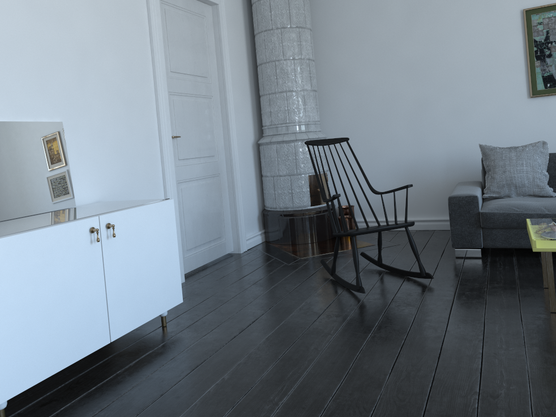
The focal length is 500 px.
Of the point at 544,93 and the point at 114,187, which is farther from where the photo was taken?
the point at 544,93

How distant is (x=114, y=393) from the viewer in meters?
2.23

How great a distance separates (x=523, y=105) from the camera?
180 inches

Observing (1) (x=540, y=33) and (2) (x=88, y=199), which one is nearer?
(2) (x=88, y=199)

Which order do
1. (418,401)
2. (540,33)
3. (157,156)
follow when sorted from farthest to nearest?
1. (540,33)
2. (157,156)
3. (418,401)

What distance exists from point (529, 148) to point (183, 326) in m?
3.13

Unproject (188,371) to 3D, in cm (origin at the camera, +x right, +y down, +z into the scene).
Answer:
(-41, 74, 237)

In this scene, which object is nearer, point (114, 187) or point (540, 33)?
point (114, 187)

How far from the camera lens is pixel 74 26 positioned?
2.95 metres

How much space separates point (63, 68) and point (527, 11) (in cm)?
399

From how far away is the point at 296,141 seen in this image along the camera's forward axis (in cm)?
485

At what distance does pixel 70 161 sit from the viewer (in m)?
2.94

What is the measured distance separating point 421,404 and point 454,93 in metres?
3.60

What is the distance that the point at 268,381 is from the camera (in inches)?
86.8

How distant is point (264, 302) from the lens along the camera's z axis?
327cm

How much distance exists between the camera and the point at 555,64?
4.40m

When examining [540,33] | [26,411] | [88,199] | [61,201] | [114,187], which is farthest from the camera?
[540,33]

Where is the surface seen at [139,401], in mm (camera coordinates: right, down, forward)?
(-565, 783, 2134)

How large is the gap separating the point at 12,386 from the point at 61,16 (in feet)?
6.68

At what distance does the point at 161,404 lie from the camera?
210 cm

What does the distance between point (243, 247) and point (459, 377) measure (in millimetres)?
2932

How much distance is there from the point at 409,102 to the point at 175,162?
8.09 ft

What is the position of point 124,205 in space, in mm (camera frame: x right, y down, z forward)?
(-2027, -44, 6598)
